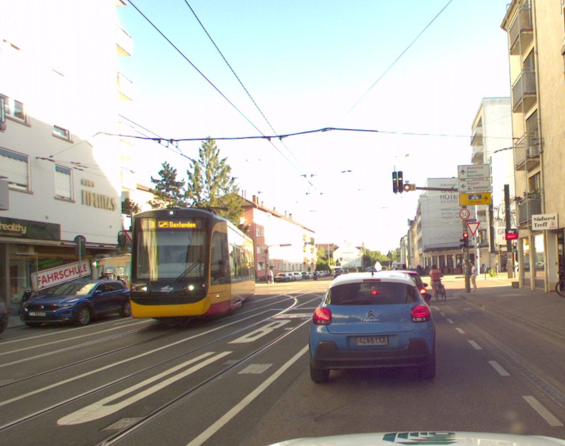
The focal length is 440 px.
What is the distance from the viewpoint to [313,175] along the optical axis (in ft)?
62.6

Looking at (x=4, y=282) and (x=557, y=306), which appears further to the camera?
(x=4, y=282)

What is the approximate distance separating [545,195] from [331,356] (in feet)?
50.5

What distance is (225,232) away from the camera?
50.1ft

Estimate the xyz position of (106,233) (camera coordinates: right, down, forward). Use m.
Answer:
(-8.51, 0.72, 26.83)

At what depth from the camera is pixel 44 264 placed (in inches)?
980

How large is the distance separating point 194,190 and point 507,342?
205 feet

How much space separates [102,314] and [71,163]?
22.8ft

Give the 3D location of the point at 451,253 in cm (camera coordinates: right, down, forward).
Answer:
(2690, 450, 6617)

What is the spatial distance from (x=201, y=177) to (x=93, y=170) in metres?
37.5

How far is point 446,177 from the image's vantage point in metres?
70.3

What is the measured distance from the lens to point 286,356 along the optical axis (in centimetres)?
792

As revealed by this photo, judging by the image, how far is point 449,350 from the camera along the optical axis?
7.37 m

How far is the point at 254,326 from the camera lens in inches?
511

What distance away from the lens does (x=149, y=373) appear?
7512 mm

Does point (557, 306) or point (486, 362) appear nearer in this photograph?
point (486, 362)

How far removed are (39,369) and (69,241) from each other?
16215mm

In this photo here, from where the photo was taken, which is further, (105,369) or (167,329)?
(167,329)

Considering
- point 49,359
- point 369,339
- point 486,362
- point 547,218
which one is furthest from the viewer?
point 547,218

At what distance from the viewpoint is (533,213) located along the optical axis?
55.4 ft

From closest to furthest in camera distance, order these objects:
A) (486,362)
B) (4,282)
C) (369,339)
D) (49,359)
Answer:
(369,339) < (486,362) < (49,359) < (4,282)

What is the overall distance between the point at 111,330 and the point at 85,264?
13.4m

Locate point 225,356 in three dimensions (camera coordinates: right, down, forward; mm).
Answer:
(-920, 2398, 8476)
